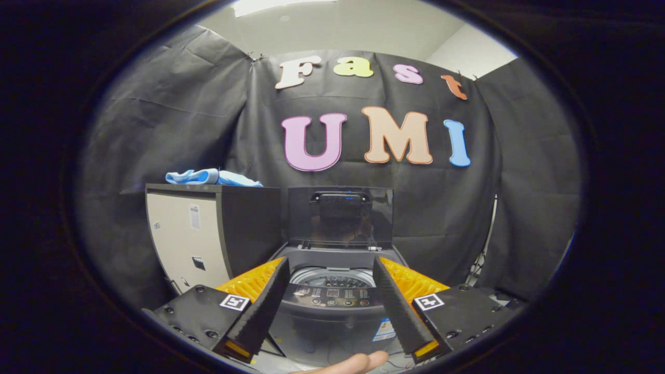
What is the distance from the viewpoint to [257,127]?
0.76 metres

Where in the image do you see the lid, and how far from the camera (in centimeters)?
(340, 216), 55.5 centimeters

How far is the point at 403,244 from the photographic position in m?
0.74

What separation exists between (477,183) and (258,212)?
104.7cm

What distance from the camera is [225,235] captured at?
256 mm

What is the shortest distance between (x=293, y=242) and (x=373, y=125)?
65.3 centimetres

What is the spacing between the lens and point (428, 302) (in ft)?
0.20

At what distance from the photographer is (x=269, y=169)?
2.541ft

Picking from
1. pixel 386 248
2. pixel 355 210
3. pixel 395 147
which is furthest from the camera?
pixel 395 147

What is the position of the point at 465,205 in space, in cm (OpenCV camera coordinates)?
(69.5, 7.0, 71.9)

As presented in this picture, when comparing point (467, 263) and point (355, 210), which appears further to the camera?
point (467, 263)

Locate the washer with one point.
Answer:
(333, 296)

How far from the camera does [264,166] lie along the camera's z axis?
77.3cm

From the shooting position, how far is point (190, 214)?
0.872ft

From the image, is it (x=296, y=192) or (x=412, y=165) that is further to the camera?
(x=412, y=165)

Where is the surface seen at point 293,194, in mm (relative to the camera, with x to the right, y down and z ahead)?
(-143, 0, 562)

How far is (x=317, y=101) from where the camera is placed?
73.9cm

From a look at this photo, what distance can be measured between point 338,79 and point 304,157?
1.827 feet

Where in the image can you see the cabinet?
(186, 234)

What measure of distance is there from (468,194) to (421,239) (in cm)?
39.3

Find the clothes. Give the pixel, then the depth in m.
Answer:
(210, 177), 0.306 m
